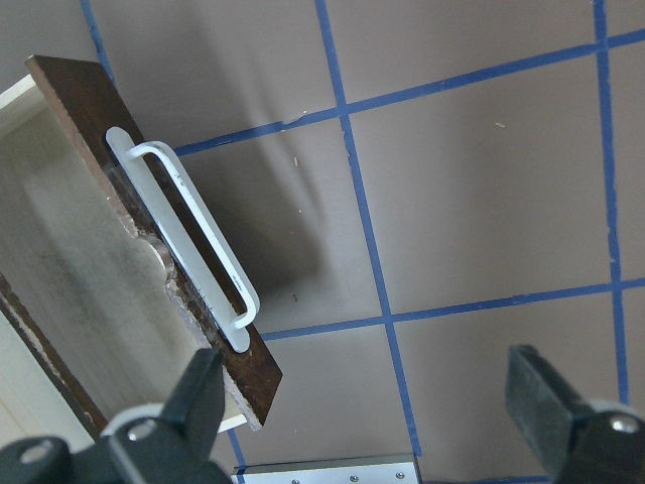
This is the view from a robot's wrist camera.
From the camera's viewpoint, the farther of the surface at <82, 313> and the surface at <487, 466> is the surface at <487, 466>.
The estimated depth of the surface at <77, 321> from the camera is 437 millimetres.
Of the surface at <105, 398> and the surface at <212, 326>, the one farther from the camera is the surface at <105, 398>.
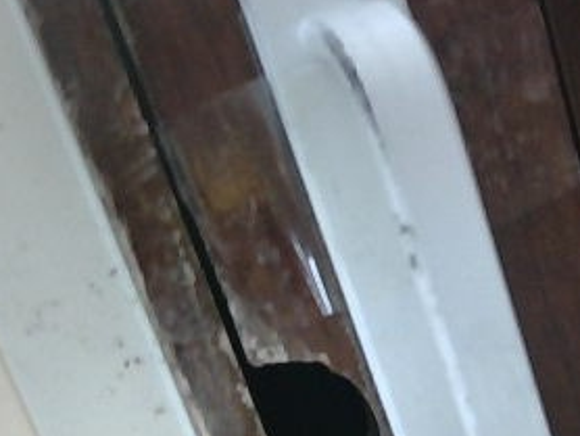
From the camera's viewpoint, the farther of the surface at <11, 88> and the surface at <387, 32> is the surface at <11, 88>.
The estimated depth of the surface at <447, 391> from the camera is 166 millimetres.
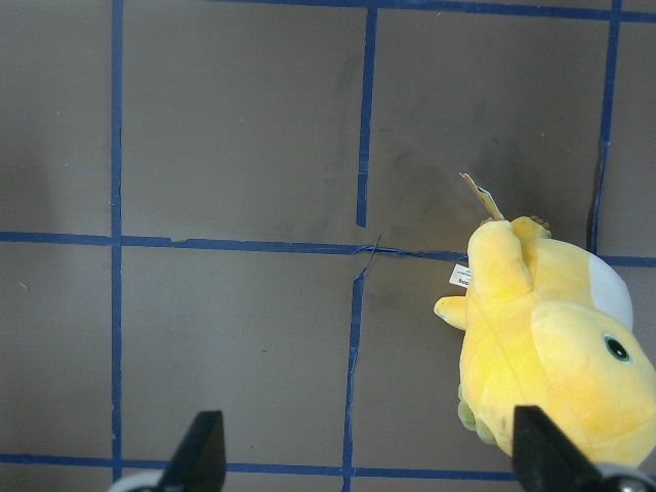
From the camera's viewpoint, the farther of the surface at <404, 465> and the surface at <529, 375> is the surface at <404, 465>.
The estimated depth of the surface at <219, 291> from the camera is 476 millimetres.
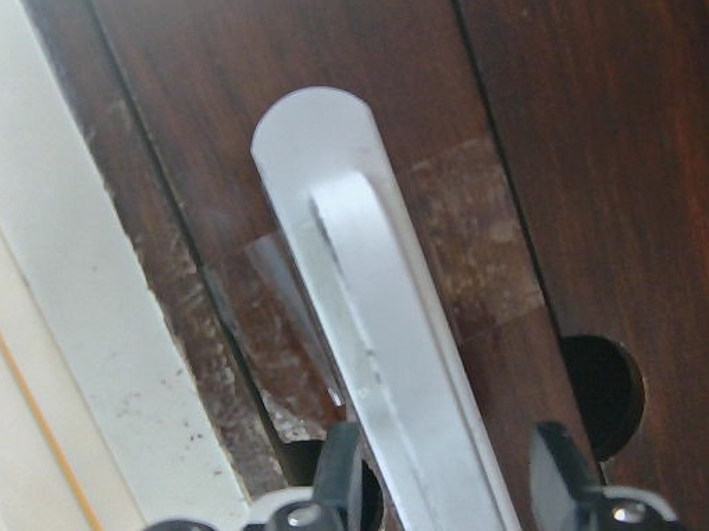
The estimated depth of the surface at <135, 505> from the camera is 174 millimetres.
